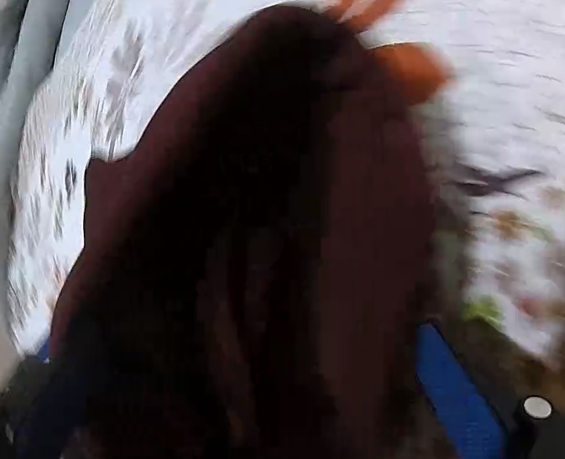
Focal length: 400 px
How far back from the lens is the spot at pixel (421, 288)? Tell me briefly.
The distance between the lens and the spot at pixel (421, 288) is 15.1 cm.
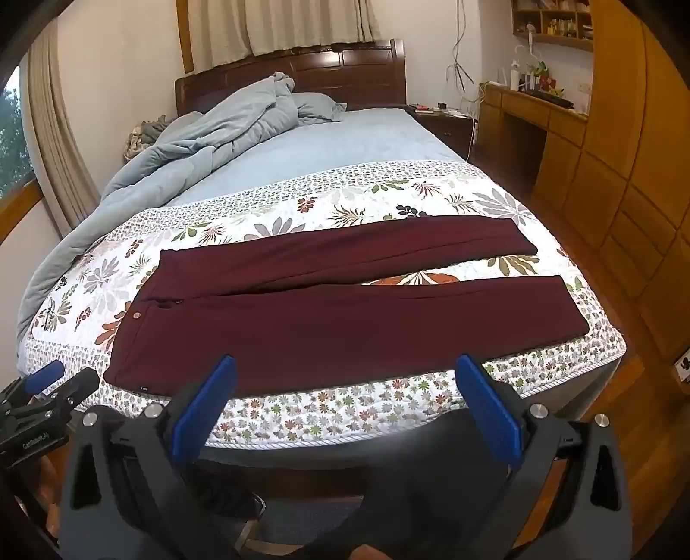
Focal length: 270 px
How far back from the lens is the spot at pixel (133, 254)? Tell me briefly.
The distance between the lens and the spot at pixel (133, 254) is 62.0 cm.
